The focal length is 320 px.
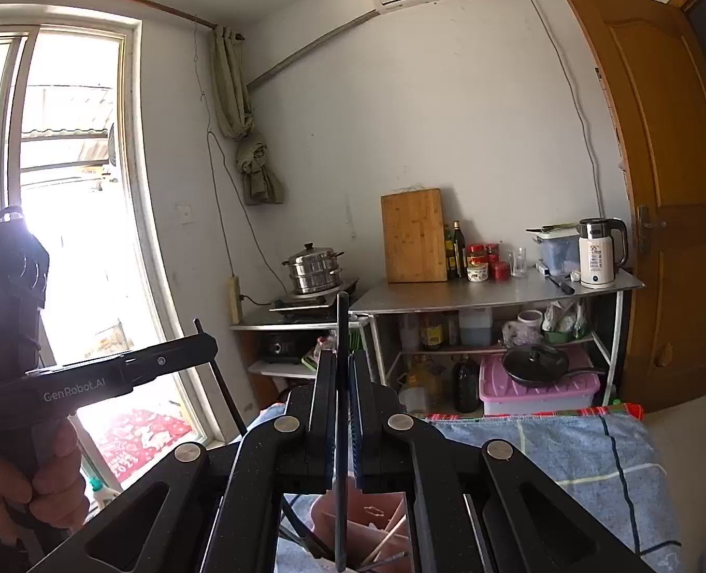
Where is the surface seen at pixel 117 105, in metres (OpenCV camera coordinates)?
(-1.133, -0.880, 1.038)

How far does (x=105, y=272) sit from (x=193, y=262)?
8.215 feet

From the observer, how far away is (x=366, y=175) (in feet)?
5.213

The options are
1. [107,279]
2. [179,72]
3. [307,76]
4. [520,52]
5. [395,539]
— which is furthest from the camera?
[107,279]

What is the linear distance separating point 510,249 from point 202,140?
164.1 cm

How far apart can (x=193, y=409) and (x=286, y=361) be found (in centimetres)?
55.3

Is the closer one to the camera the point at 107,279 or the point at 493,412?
the point at 493,412

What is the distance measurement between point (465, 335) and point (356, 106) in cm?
129.8

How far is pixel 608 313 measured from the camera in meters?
1.057

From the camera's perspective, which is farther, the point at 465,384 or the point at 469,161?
the point at 465,384

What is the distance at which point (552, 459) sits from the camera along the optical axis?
37.0 cm

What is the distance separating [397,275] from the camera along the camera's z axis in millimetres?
1595

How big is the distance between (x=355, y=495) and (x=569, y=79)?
180.0cm

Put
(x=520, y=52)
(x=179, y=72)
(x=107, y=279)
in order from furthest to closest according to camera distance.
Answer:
(x=107, y=279)
(x=179, y=72)
(x=520, y=52)

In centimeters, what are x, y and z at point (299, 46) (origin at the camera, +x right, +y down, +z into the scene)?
(-30.0, -141.1, 146.9)

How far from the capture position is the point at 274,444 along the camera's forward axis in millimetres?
72

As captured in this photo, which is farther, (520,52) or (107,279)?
(107,279)

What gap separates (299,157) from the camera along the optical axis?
5.538 ft

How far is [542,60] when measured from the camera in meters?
1.066

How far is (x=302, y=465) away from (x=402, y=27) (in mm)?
1888

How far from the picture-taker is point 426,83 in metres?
1.339

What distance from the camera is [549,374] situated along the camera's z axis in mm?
1063

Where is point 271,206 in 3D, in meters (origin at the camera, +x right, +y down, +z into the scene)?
(-0.483, -0.476, 1.820)
